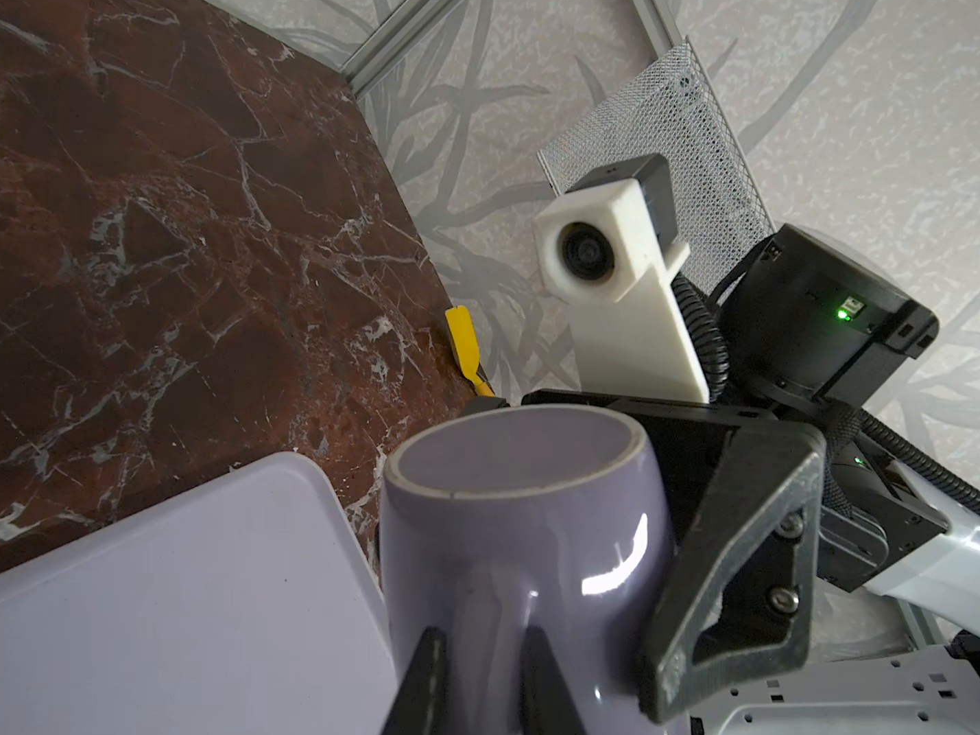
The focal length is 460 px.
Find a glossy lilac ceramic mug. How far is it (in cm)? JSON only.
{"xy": [548, 573], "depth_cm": 9.7}
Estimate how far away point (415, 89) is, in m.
0.674
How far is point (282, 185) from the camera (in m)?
0.437
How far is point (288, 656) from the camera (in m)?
0.276
